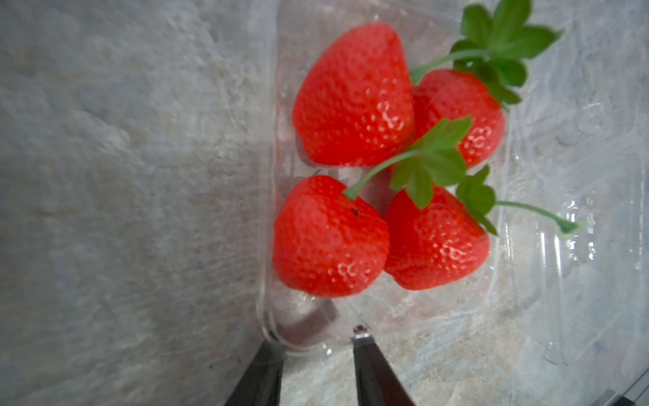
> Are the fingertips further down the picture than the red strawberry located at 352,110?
Yes
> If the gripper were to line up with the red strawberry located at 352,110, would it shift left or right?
Right
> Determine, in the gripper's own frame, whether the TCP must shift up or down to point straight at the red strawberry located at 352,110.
Up
